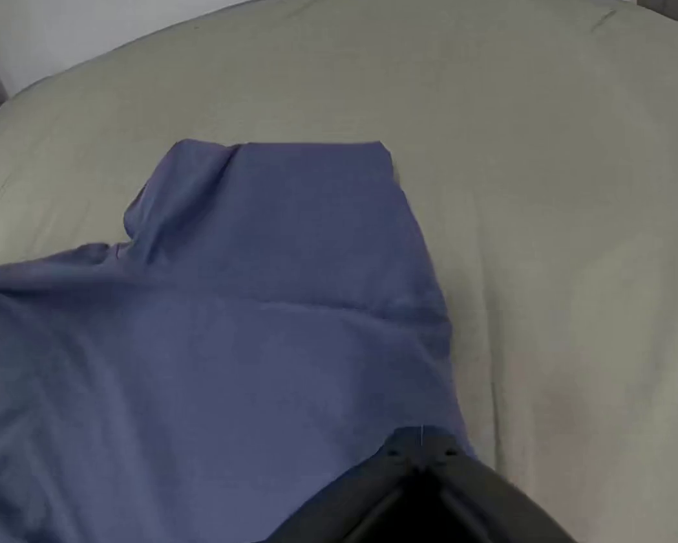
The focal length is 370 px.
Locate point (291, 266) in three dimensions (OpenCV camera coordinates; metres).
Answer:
(-0.026, -0.002, 0.196)

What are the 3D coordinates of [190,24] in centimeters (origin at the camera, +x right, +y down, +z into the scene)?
(-39.4, -57.8, 73.0)

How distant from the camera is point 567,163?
0.213 m

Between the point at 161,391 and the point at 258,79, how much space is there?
0.336 meters

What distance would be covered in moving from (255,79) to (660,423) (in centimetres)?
45.7

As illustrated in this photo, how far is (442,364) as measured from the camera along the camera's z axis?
0.157m

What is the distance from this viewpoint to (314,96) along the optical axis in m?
0.322

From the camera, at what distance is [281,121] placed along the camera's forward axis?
30.3 cm

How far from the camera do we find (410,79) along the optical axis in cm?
31.4

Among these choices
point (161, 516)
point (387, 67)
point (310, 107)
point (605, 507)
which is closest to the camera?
point (605, 507)

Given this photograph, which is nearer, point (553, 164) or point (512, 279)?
point (512, 279)

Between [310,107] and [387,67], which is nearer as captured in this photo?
[310,107]

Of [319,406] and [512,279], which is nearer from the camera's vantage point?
[319,406]

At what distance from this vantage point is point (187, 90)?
0.403 meters

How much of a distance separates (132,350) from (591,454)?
237 millimetres

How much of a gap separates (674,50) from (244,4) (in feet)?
2.989

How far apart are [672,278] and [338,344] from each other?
0.191 metres

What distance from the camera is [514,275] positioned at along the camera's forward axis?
0.575 ft

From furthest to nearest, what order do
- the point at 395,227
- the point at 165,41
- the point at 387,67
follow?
the point at 165,41, the point at 387,67, the point at 395,227

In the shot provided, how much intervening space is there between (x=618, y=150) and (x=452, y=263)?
0.174m

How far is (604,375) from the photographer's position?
5.33 inches

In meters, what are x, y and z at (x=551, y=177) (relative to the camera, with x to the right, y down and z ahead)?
(0.138, -0.064, 0.209)

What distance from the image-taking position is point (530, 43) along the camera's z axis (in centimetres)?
34.2
